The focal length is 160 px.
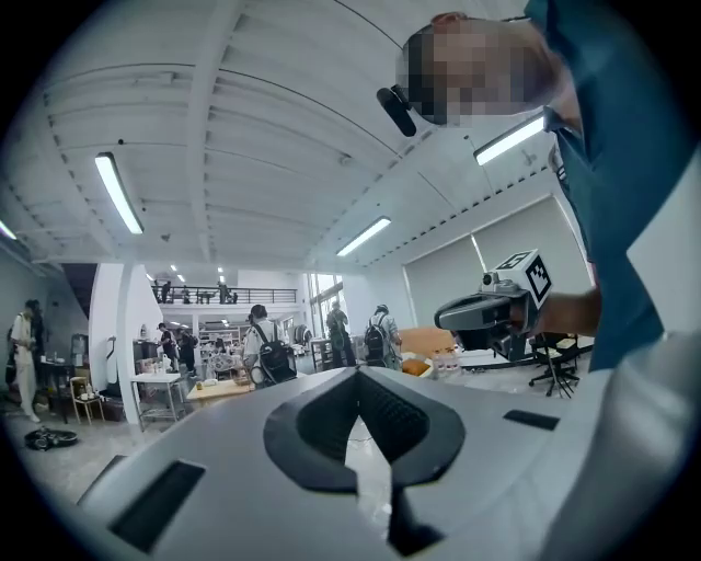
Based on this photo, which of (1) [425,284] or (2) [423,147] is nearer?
(2) [423,147]

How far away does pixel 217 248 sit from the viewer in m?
2.433

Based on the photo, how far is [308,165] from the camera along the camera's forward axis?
4.828 feet

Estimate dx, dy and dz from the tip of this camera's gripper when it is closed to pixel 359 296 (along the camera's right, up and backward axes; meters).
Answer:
(0.218, -0.297, -4.912)

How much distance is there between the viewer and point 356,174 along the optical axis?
169.6 centimetres

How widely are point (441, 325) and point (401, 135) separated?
6.172 feet

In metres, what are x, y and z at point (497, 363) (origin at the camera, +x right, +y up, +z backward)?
(2.456, -1.324, -2.109)

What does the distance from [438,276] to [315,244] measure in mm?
2652

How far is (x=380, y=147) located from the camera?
1377 mm

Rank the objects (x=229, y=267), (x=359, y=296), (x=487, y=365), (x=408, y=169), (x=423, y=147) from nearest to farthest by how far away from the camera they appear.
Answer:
(x=423, y=147)
(x=408, y=169)
(x=487, y=365)
(x=229, y=267)
(x=359, y=296)

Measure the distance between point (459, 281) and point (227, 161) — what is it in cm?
402.5

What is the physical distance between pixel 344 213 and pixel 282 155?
121.5 centimetres

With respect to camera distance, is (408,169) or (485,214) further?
(485,214)

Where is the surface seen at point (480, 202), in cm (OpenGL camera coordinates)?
(233.5, 151.7, -239.9)

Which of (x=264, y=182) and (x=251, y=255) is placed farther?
(x=251, y=255)

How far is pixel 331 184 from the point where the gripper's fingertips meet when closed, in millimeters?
2101

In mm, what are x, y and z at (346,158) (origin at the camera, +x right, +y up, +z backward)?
(-59, 1306, -1462)

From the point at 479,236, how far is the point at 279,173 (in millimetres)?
3412

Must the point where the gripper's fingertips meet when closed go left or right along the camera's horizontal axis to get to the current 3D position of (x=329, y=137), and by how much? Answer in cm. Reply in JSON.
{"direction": "left", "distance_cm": 22.0}

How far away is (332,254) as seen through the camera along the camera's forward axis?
12.008 ft

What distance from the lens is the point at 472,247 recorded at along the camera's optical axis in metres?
2.780

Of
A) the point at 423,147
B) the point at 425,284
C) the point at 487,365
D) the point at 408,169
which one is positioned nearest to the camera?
the point at 423,147

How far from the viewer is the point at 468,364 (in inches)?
100.90

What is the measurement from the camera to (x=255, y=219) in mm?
2069

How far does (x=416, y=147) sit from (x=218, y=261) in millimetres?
3457

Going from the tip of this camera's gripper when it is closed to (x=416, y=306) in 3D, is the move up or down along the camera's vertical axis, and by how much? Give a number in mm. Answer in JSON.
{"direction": "down", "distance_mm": 449}

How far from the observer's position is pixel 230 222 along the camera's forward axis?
6.489ft
